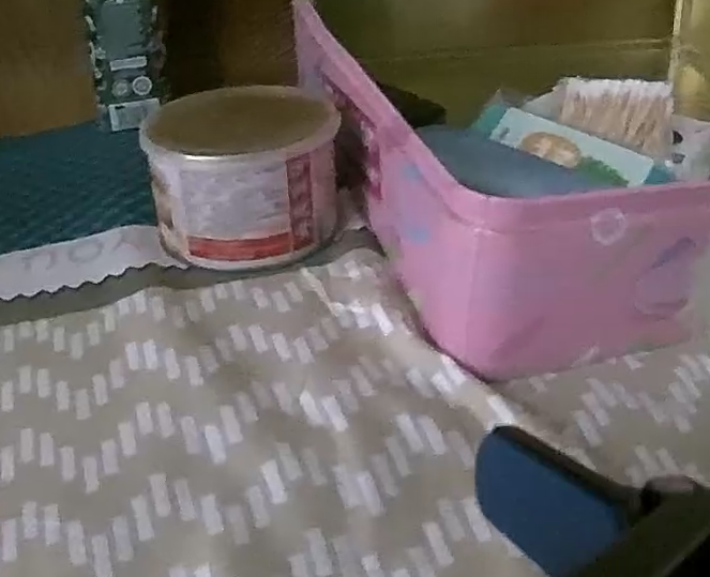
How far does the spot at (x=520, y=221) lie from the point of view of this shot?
228 mm

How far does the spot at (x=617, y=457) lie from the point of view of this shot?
233 mm

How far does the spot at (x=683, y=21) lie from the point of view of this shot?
507 mm

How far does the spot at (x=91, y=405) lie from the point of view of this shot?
247 mm

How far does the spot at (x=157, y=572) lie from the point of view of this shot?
196 mm

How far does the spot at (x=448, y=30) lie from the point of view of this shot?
478 mm

